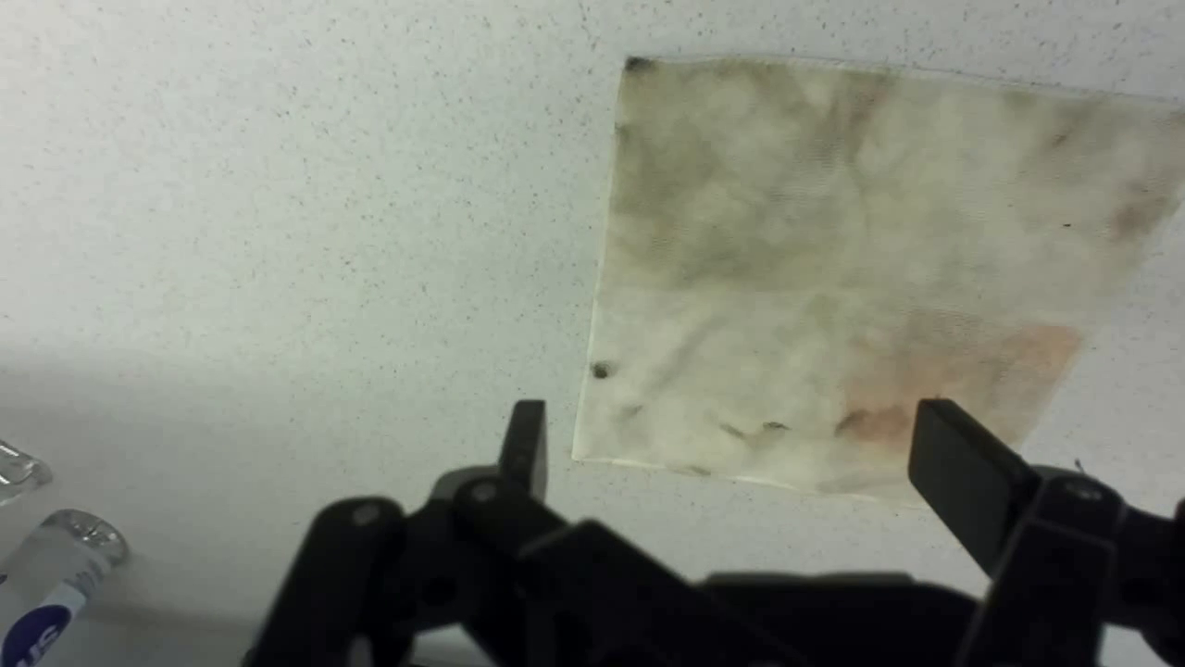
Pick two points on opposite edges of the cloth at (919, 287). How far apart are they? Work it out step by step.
Real size: about 28.8 cm
Edge pixels: (604, 249), (1108, 311)
Size in pixels = sqrt((1108 - 604)^2 + (311 - 249)^2) = 508 px
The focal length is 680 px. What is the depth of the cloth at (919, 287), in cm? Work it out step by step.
Depth = focal length * real size / size in pixels = 680 * 28.8 / 508 = 38.6 cm
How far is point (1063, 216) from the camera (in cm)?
35.7
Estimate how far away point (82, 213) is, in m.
0.44
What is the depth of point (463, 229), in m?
0.41
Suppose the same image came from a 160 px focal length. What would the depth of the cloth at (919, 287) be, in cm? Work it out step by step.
Depth = focal length * real size / size in pixels = 160 * 28.8 / 508 = 9.1 cm
